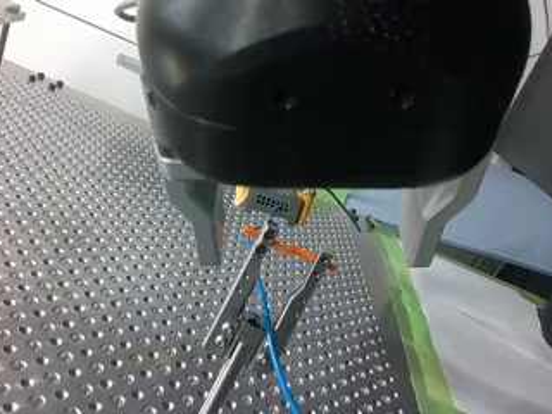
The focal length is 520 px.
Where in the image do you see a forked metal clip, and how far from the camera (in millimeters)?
[297,306], 212 millimeters

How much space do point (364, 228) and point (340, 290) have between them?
263mm

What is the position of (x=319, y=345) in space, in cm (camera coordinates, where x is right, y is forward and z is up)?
(3.9, 46.0, -12.3)

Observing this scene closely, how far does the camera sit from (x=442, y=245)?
3.017ft

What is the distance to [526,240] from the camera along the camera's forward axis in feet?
3.277

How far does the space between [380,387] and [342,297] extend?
13.5 cm

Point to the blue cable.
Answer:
[271,340]

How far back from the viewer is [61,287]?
1.252ft

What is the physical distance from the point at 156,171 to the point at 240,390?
14.56 inches

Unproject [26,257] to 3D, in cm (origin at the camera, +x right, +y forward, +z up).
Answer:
(-18.7, 39.5, -3.8)

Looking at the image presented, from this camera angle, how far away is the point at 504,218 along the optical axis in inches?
41.93

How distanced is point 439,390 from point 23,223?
1.288 ft

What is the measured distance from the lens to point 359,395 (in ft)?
1.363

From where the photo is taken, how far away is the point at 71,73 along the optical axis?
1049mm

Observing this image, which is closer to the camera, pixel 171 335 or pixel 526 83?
pixel 171 335

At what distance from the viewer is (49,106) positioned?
0.709 meters

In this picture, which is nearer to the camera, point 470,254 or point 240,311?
point 240,311

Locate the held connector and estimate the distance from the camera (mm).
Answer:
(276, 202), 427 mm

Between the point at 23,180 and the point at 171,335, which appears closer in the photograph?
the point at 171,335

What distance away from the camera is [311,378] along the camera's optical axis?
411mm
